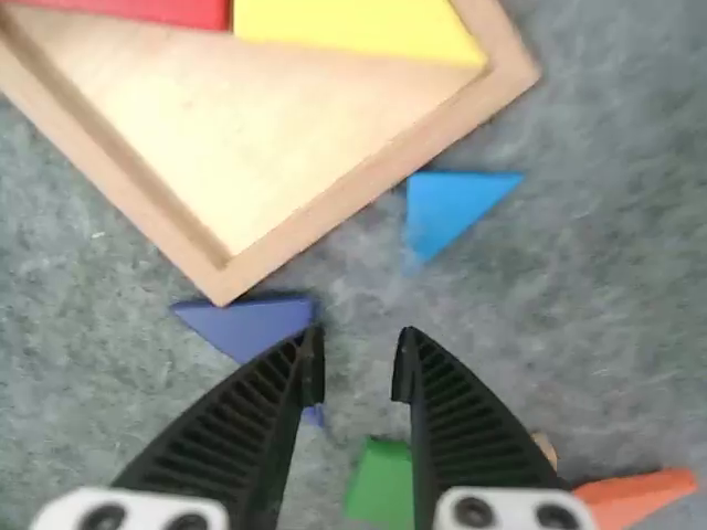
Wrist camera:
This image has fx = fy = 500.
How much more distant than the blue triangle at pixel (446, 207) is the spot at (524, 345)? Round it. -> about 3cm
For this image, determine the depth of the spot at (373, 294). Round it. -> about 18cm
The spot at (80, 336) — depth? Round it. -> about 18cm
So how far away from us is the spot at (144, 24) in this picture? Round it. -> about 14cm
